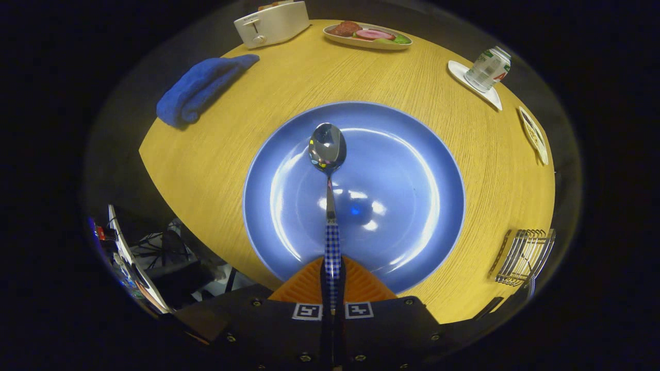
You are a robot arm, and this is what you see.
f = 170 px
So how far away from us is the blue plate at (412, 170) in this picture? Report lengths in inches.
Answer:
5.6 inches.
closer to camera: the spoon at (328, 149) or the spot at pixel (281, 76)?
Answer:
The spoon at (328, 149).
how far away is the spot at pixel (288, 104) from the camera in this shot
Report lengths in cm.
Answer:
16.5 centimeters.
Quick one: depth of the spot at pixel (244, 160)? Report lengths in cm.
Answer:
16.0 centimeters.
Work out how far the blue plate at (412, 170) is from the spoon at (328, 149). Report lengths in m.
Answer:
0.079 meters.
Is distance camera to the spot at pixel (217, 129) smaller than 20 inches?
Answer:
Yes.
